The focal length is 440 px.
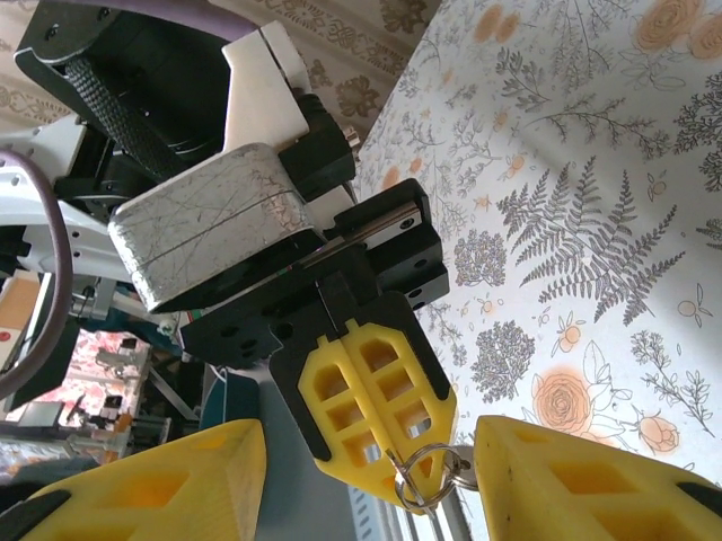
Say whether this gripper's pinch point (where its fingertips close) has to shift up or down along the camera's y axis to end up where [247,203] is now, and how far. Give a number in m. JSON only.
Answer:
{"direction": "up", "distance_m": 0.050}

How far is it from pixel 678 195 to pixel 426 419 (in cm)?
20.4

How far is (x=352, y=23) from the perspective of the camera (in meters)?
0.632

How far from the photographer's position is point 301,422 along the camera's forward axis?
141 millimetres

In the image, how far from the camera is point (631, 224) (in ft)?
0.861

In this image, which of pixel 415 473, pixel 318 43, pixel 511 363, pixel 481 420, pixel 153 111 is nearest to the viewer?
pixel 481 420

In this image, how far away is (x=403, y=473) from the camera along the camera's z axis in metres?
0.137

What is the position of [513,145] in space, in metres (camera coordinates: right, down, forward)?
(0.127, -0.105, 0.372)

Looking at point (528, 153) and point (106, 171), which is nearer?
point (106, 171)

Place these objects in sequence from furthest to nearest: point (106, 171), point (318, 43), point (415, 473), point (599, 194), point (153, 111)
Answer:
point (318, 43)
point (599, 194)
point (106, 171)
point (153, 111)
point (415, 473)

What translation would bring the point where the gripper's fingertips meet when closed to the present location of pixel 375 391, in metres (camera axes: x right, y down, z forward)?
(0.002, 0.003, 0.048)

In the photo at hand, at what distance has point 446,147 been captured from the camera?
46.6 cm

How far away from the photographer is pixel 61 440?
3.144 meters

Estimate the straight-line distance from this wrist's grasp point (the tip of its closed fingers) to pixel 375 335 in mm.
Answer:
53

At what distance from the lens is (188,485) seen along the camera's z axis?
0.065 meters

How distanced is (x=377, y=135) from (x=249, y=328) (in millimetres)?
532

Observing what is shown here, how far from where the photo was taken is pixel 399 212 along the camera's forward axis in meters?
0.162

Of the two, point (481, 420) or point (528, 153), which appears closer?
point (481, 420)

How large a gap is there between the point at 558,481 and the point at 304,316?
0.327 feet

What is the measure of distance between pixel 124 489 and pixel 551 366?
27.1cm

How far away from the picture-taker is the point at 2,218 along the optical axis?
284 mm

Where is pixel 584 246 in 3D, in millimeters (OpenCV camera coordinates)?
(144, -16, 287)

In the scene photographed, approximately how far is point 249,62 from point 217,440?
9.0 centimetres

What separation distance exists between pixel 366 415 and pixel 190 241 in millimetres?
80

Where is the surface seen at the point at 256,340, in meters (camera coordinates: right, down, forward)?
(-0.040, 0.026, 0.165)

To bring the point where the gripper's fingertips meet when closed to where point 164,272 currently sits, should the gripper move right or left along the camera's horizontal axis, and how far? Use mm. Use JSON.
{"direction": "left", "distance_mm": 44}

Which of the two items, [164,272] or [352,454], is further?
[352,454]
